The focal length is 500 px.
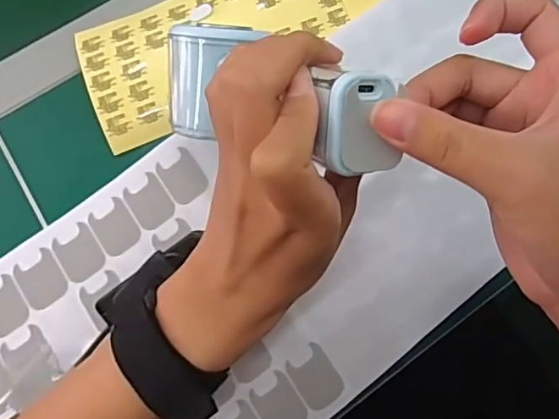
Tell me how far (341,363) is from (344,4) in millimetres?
251

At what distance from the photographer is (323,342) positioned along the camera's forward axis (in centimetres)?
32.1

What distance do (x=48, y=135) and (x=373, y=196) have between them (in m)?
0.24

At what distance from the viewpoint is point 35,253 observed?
1.176 feet

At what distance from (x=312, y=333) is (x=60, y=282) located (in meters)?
0.16

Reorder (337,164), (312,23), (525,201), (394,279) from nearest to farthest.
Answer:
(525,201) < (337,164) < (394,279) < (312,23)

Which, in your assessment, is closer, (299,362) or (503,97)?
(503,97)

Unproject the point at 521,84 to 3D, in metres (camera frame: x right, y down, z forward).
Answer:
(0.098, -0.050, 0.186)

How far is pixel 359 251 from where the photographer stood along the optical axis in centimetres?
32.1

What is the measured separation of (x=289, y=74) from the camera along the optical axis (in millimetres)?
185

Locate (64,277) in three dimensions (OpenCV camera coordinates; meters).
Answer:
(-0.130, 0.038, 0.354)

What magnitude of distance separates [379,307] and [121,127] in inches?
8.49

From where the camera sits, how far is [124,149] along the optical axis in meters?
0.38

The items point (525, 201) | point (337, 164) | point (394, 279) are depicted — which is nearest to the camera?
point (525, 201)

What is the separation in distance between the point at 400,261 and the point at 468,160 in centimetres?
16.0

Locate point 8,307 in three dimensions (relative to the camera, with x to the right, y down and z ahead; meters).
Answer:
(-0.162, 0.056, 0.356)

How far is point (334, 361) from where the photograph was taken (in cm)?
32.0

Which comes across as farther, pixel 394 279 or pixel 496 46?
pixel 394 279

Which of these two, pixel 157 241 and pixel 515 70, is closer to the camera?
pixel 515 70

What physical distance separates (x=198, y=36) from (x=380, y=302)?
0.19 meters

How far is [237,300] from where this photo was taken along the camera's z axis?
0.24 meters

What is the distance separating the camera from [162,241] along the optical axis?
1.135 ft

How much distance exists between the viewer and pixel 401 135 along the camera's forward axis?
17.6 cm
